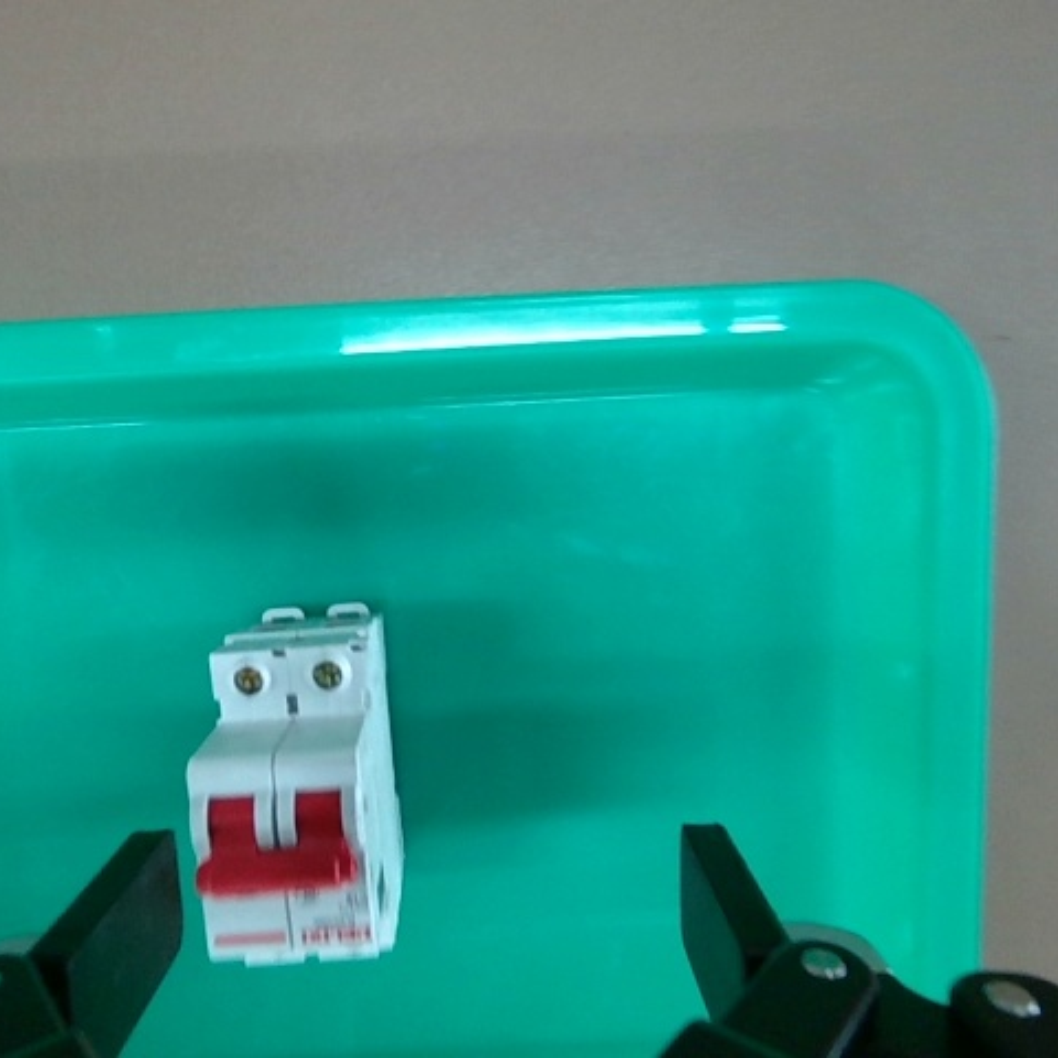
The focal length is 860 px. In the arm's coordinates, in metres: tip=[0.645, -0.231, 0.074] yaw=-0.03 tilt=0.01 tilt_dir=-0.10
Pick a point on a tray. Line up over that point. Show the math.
Tray: at (664, 534)
Where the gripper would land: (440, 714)
Offset right in the picture: about 0.063 m
Offset up in the picture: about 0.049 m
Picture right, in the arm's axes = (cos(yaw), sin(yaw)) = (cos(-0.03), sin(-0.03)) = (1.000, -0.030)
Picture up, in the arm's axes = (-sin(yaw), cos(yaw)) = (0.030, 1.000)
Move = offset right * picture right + offset up * picture up = 0.063 * (1.000, -0.030) + 0.049 * (0.030, 1.000) = (0.064, 0.047) m
Goal = tip + move = (0.645, -0.231) + (0.064, 0.047) = (0.709, -0.184) m
Length of the move = sqrt(0.064^2 + 0.047^2) = 0.079 m
Lined up already (within 0.02 m)? 0.079 >= 0.02, so no
